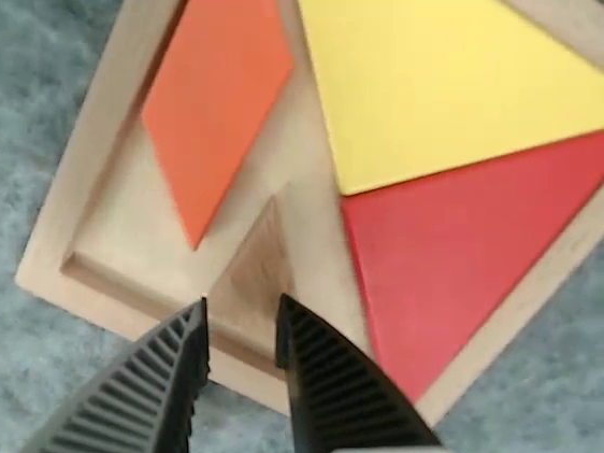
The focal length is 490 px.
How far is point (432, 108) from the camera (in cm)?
10.4
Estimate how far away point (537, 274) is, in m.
0.116
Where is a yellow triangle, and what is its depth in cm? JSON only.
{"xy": [431, 86], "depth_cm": 10.3}
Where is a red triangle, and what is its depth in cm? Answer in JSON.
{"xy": [454, 258], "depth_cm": 11.6}
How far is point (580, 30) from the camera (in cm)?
9.4
